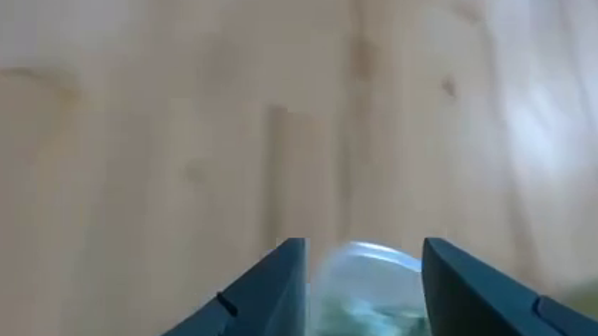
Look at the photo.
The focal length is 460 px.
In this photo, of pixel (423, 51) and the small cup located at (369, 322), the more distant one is pixel (423, 51).
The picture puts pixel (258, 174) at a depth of 9.4 inches.
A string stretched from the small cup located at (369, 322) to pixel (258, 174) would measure 3.6 inches.
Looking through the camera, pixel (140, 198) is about 8.4 inches away.
